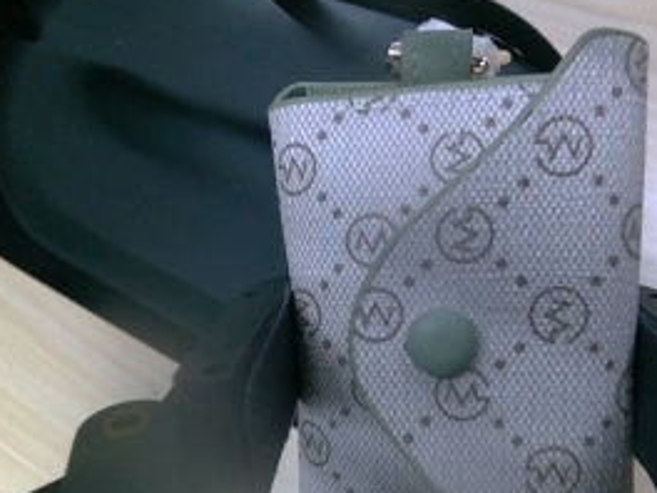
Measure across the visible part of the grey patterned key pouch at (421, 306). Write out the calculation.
Actual size ≈ 5.1 cm
Endpoints: (297, 306), (635, 306)
Size in the image = 635 − 297 = 338 px
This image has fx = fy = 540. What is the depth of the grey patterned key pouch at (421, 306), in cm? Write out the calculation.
Distance = focal length × actual size ÷ size in the image = 540 × 5.1 ÷ 338 = 8.1 cm
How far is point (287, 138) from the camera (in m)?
0.081
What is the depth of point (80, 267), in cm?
24.5
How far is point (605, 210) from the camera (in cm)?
7.3
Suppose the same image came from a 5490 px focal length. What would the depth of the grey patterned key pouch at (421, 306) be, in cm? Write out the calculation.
Distance = focal length × actual size ÷ size in the image = 5490 × 5.1 ÷ 338 = 82.8 cm
